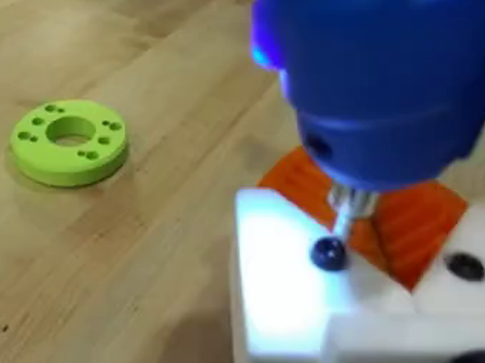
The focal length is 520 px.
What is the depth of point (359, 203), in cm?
11.9
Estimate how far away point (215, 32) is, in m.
0.619
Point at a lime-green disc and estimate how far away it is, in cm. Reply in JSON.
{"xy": [68, 139], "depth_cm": 43.0}
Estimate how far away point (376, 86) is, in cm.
10.5
